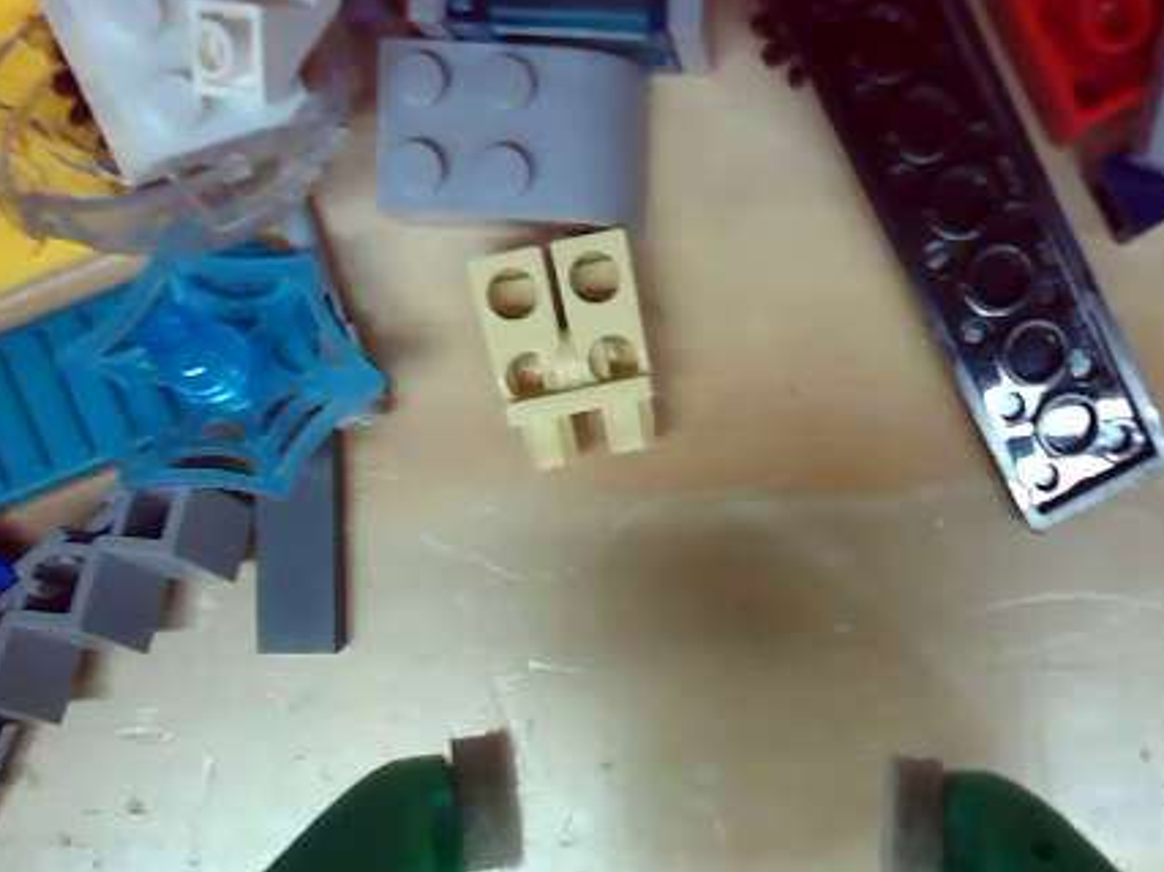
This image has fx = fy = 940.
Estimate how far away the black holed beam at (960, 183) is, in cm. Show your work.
True span ≈ 2.3 cm
Edges: (878, 222), (1034, 150)
Apparent span = √((1034 - 878)² + (222 - 150)²) = 172 px
Depth = focal length × true span / apparent span = 940 × 2.3 / 172 = 12.6 cm
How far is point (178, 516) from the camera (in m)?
0.124
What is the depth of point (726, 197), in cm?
13.6
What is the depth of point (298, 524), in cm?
13.4
